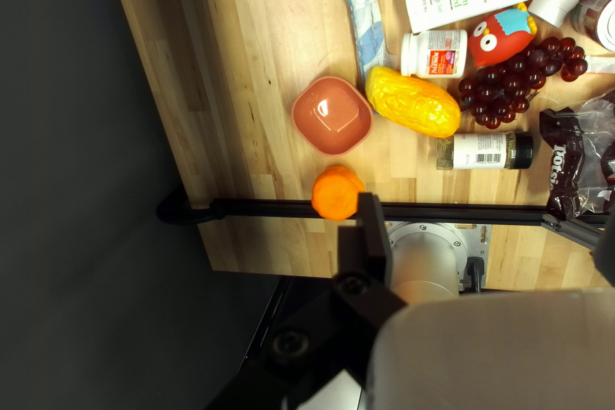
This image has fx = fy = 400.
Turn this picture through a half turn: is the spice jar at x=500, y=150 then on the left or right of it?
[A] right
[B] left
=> [B] left
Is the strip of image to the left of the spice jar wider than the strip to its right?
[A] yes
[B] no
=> [A] yes
